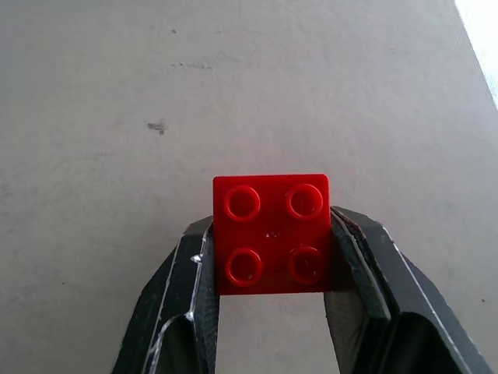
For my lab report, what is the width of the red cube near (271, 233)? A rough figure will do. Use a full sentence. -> From the image, the width of the red cube near (271, 233) is estimated at 30 mm.
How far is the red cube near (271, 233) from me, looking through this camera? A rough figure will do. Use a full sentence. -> Seen from the camera, the red cube near (271, 233) lies at a depth of 79 mm.
